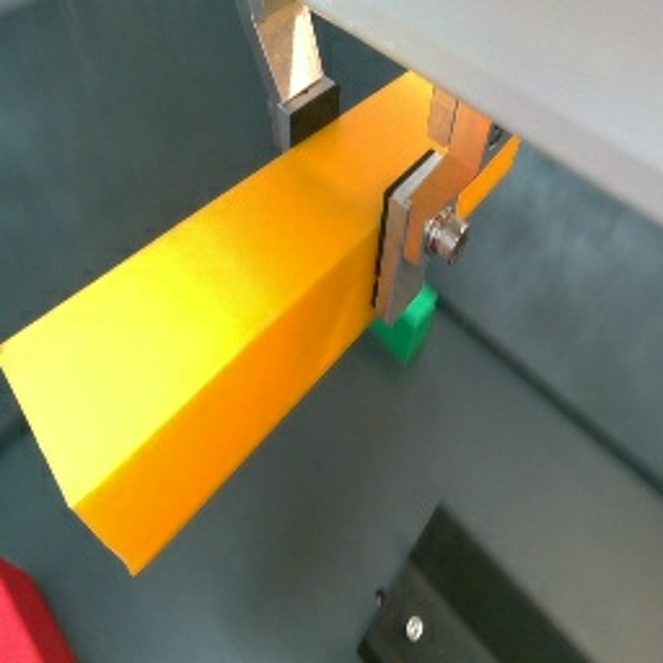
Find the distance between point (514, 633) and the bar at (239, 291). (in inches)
approximately 10.0 inches
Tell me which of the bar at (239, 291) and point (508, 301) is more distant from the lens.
point (508, 301)
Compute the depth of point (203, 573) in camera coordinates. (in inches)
approximately 11.1 inches
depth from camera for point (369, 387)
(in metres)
approximately 0.357 metres
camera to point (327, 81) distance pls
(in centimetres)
approximately 15.0 centimetres
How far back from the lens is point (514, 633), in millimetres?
approximately 254 millimetres
